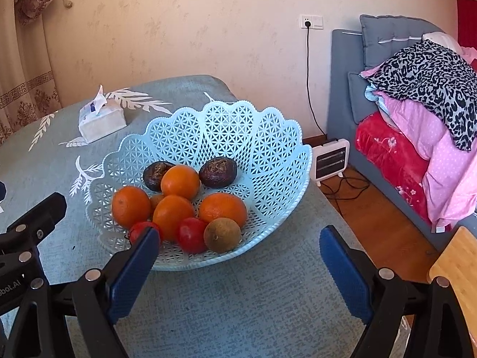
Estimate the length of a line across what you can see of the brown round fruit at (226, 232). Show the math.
Physical size ≈ 2.7 cm
Endpoints: (205, 243), (239, 226)
Size in pixels = √((239 - 205)² + (243 - 226)²) = 38 px
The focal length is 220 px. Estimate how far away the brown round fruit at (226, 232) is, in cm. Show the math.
Depth = focal length · physical size / size in pixels = 220 · 2.7 / 38 = 15.6 cm
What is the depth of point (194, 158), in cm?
27.8
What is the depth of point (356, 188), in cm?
124.7
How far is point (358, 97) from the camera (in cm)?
118.4
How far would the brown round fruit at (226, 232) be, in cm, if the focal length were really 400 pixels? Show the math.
Depth = focal length · physical size / size in pixels = 400 · 2.7 / 38 = 28.4 cm
